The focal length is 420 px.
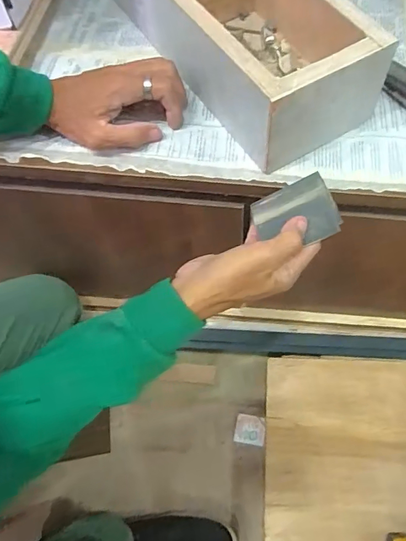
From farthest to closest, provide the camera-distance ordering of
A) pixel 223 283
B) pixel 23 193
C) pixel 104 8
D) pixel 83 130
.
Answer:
pixel 104 8, pixel 23 193, pixel 83 130, pixel 223 283

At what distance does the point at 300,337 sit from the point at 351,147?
0.34 m

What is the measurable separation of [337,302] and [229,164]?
14.15 inches

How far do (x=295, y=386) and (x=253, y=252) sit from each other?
0.36 m

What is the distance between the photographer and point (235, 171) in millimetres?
410

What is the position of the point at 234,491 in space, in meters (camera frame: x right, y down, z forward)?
(0.053, 0.322, 0.645)

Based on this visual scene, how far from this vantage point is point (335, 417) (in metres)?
0.60

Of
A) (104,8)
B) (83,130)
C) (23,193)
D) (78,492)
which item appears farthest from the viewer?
(78,492)

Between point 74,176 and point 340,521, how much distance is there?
0.53 metres

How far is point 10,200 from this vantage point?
49.9 cm

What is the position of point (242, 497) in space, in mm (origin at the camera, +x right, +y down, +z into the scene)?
(65, 328, 639)

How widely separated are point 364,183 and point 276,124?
11.4 centimetres

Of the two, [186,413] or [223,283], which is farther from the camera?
[186,413]

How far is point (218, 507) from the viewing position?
64.2cm

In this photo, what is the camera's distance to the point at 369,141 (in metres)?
0.41

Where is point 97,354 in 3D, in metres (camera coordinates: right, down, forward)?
(-0.077, 0.062, 0.344)

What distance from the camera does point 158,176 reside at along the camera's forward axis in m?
0.42

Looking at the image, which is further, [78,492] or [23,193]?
[78,492]

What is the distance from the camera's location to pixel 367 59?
33.8 centimetres

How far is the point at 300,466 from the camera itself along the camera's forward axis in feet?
1.90

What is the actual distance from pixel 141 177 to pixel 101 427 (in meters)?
0.44

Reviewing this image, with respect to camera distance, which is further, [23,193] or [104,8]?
[104,8]

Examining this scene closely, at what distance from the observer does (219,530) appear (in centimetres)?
58.4
